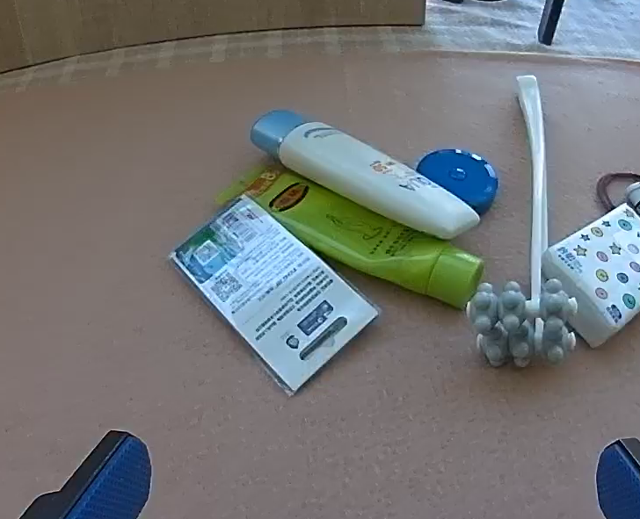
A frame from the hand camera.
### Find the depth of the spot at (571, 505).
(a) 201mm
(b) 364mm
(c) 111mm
(a)

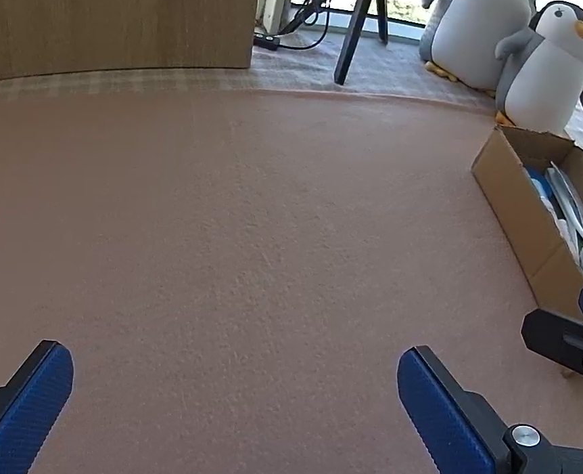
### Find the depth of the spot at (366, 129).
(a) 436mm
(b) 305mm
(a)

